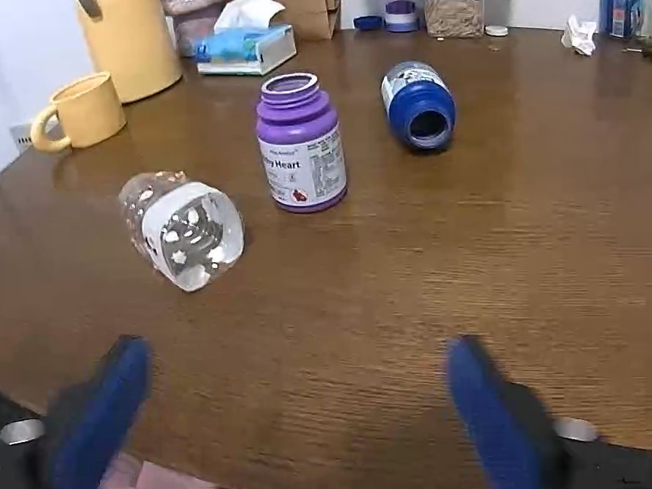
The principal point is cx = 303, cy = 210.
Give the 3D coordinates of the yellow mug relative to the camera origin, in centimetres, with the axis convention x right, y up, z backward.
[-28.0, 14.2, -53.7]
